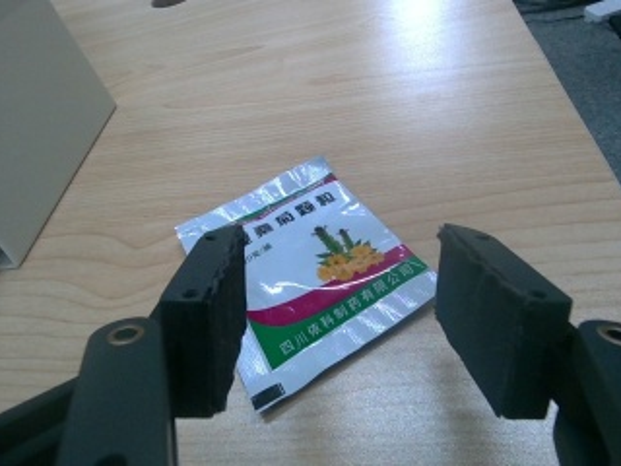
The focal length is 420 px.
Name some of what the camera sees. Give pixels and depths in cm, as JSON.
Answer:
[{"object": "silver sachet", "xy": [313, 282], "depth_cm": 14.7}]

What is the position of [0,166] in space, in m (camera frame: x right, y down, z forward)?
(-0.138, -0.030, 0.185)

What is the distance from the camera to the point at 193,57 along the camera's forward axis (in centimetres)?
28.7

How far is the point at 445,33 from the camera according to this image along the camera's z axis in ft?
0.776

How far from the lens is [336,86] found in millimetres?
227

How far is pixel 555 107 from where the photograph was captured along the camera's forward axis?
7.12 inches

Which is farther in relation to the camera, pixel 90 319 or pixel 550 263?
pixel 90 319

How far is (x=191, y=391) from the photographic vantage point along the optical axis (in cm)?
7.3

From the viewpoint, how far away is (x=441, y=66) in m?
0.217

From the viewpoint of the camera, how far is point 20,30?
0.201 metres

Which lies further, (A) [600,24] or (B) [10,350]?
(A) [600,24]

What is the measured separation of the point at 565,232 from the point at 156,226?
0.163 metres

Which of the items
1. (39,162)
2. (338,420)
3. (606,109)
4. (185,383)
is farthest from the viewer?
(606,109)

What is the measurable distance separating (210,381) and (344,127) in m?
0.156

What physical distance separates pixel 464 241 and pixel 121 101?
0.254 meters

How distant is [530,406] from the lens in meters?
0.073

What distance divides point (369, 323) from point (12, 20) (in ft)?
0.707

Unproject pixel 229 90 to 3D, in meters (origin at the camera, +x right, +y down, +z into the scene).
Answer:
(-0.048, -0.085, 0.250)
